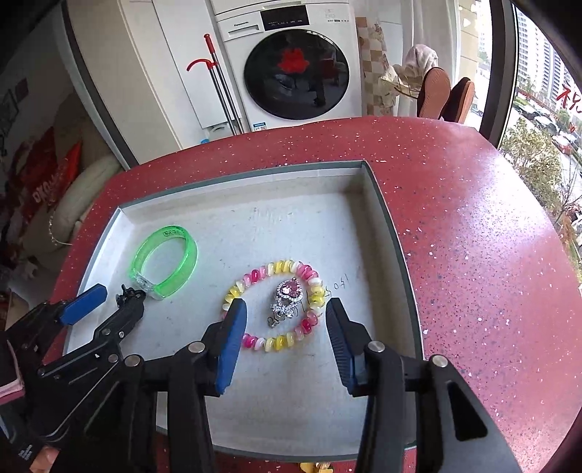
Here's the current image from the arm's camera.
The distance from the camera to the spot at (215, 270) is 7 inches.
The distance from the camera to the spot at (259, 185) is 8 inches.
The distance from the camera to the spot at (302, 336) is 5 inches.
The distance from the camera to the spot at (306, 141) is 11 inches.
The distance from the camera to the spot at (140, 177) is 13 inches.
The distance from the camera to the spot at (260, 247) is 7 inches.
